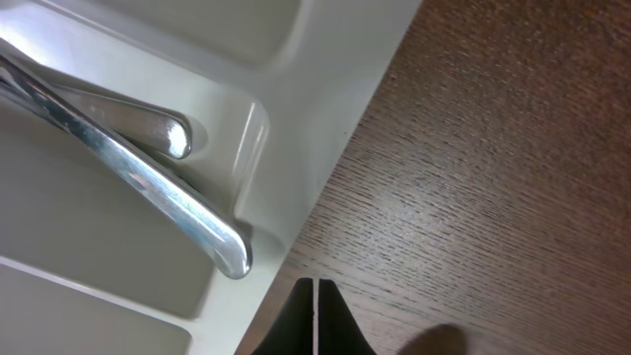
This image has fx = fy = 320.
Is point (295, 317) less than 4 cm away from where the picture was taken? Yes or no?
no
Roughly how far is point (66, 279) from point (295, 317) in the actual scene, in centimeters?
approximately 9.9 cm
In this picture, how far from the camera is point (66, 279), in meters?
approximately 0.116 m
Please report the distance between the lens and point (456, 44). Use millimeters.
approximately 99 mm
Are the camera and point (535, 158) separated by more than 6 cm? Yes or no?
yes
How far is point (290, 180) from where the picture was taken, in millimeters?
approximately 76 mm
